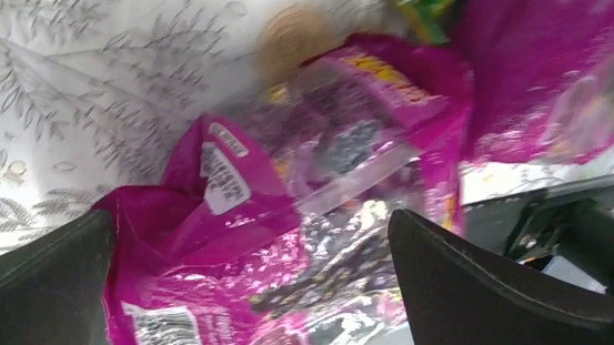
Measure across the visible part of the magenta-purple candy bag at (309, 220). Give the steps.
Physical size: about 15.0 cm
Edge pixels: (110, 337), (465, 130)
Size in pixels = sqrt((465 - 110)^2 + (337 - 130)^2) = 411 px
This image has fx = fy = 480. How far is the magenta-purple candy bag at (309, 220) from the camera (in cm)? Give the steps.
Depth = focal length * physical size / size in pixels = 480 * 15.0 / 411 = 17.5 cm
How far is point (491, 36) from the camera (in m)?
0.208
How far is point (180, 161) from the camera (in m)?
0.179
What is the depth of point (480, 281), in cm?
8.8
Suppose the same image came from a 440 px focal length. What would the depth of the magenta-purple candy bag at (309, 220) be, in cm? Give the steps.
Depth = focal length * physical size / size in pixels = 440 * 15.0 / 411 = 16.1 cm
